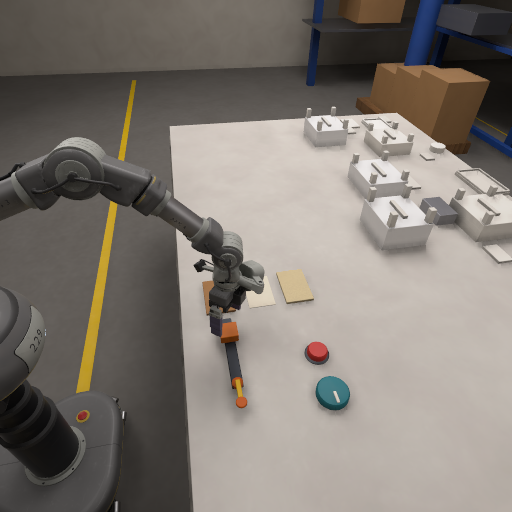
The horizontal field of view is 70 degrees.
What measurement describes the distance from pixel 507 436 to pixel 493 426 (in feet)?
0.10

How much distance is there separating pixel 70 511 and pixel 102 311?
3.643 ft

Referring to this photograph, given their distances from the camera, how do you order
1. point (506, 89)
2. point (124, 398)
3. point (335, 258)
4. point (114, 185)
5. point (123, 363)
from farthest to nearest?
point (506, 89) → point (123, 363) → point (124, 398) → point (335, 258) → point (114, 185)

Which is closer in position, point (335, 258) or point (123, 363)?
point (335, 258)

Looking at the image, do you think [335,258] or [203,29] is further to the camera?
[203,29]

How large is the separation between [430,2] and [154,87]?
3.61 meters

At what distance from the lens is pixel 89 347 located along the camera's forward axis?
191.1 cm

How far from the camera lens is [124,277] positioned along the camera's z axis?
91.21 inches

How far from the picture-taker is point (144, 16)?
5.42 metres

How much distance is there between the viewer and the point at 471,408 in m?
0.89

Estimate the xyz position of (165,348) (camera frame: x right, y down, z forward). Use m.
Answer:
(-0.479, 0.490, 1.922)

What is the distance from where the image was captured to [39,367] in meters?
1.82

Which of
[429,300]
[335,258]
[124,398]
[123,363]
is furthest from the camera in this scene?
[123,363]

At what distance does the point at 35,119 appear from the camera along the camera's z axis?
427.1 cm

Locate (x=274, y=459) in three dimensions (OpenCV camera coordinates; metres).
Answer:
(0.041, 0.447, 0.797)

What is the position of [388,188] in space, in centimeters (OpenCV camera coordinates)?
(57.7, -29.4, 158.1)

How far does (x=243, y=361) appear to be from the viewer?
98.1 cm

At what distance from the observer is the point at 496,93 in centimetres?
532.3

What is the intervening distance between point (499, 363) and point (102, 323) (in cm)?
185.4

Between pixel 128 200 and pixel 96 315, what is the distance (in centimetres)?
160.7

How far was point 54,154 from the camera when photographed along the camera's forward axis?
0.61 m

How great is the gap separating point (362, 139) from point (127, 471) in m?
2.02

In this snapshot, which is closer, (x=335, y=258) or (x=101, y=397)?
(x=335, y=258)
